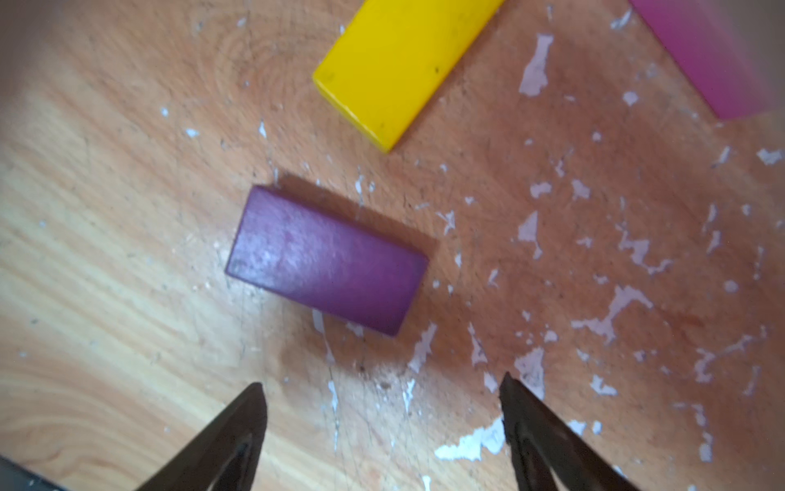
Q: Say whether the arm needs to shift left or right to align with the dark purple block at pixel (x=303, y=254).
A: Left, no doubt.
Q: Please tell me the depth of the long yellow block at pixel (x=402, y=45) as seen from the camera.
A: Its depth is about 3.2 inches.
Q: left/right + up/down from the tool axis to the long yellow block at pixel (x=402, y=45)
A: Roughly 0.2 inches right and 3.9 inches up.
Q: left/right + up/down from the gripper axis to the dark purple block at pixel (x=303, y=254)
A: It's 1.0 inches left and 1.8 inches up.
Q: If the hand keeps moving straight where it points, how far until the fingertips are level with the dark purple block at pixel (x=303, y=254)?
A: Roughly 0.5 inches ahead of the tips.
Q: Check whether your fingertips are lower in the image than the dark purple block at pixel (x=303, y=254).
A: Yes.
